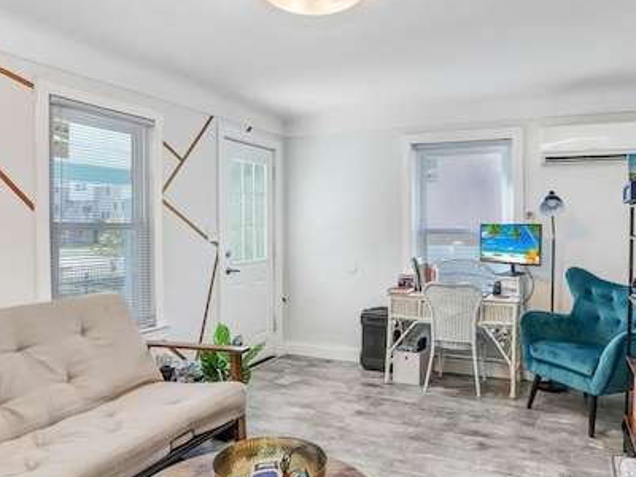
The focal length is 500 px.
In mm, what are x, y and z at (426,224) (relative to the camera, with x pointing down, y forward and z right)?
(-129, 4587, 1014)

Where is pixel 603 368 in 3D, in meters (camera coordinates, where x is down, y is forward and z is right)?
(0.76, 2.91, 1.69)

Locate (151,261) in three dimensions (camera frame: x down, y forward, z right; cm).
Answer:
(15, 348, -113)

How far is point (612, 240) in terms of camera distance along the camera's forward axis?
3799 millimetres

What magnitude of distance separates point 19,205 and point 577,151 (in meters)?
3.76

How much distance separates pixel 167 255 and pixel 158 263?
0.12 meters

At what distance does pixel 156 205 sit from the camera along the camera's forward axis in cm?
347

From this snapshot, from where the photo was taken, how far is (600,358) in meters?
3.00

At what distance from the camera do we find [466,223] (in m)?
4.39

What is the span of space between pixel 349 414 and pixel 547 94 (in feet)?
9.48

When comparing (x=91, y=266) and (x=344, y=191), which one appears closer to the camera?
(x=91, y=266)

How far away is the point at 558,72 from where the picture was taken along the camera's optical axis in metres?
3.38

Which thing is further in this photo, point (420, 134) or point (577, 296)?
point (420, 134)

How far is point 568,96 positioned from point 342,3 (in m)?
2.67

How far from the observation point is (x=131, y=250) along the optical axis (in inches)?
133

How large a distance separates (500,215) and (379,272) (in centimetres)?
121

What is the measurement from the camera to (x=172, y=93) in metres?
3.60

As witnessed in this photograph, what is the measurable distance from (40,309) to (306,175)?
2.91 meters

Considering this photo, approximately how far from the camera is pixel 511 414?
11.1 ft

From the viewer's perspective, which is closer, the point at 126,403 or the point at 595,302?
the point at 126,403

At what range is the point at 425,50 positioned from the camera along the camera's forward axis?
2.97 metres

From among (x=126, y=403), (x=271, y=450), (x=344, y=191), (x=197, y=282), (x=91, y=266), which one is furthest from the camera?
(x=344, y=191)

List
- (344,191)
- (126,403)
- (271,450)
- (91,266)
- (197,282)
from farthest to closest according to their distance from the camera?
(344,191) > (197,282) > (91,266) > (126,403) > (271,450)
